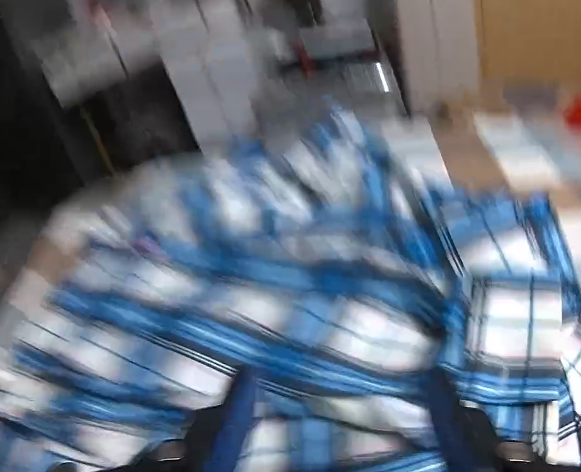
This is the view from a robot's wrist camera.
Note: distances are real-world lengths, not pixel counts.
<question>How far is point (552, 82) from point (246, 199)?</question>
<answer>roughly 191.6 cm</answer>
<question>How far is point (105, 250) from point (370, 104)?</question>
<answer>roughly 95.3 cm</answer>
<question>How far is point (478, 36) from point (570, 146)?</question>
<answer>roughly 73.8 cm</answer>
